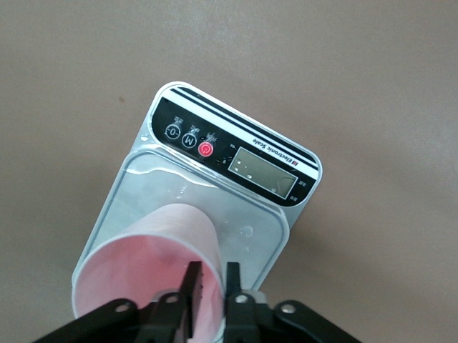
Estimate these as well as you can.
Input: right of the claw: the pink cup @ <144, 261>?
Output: no
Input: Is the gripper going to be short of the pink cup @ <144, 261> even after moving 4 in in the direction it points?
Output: no
